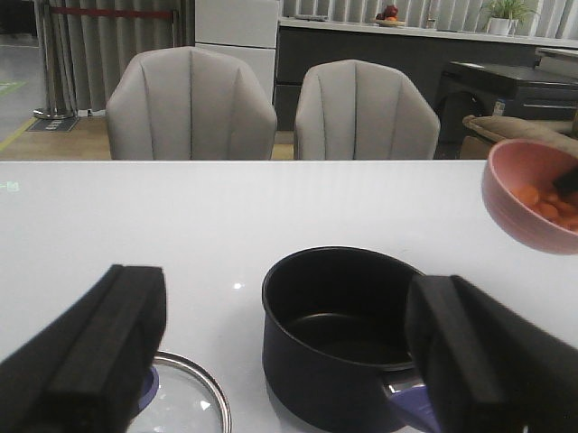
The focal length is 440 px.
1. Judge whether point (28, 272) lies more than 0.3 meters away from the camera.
yes
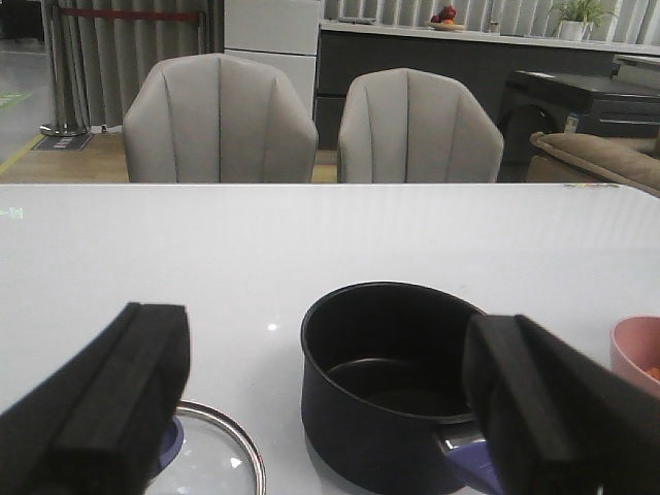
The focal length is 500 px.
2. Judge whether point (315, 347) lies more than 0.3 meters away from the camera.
yes
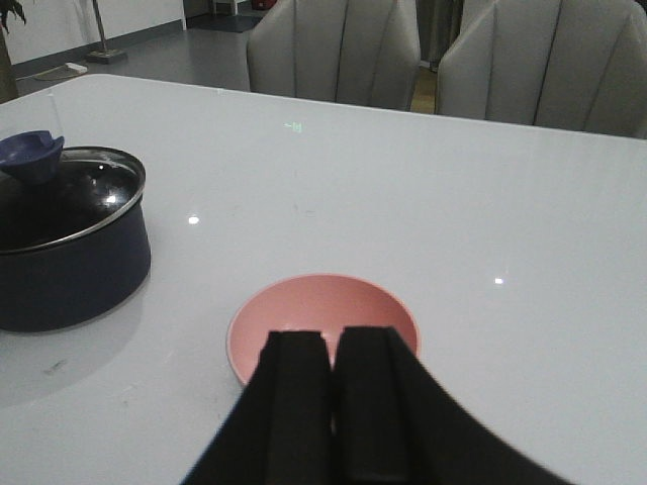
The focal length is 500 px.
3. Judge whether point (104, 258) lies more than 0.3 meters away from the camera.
yes
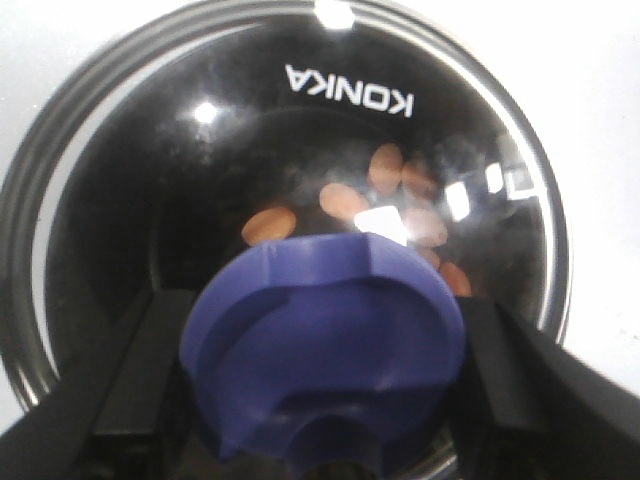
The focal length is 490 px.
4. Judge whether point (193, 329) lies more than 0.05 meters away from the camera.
yes
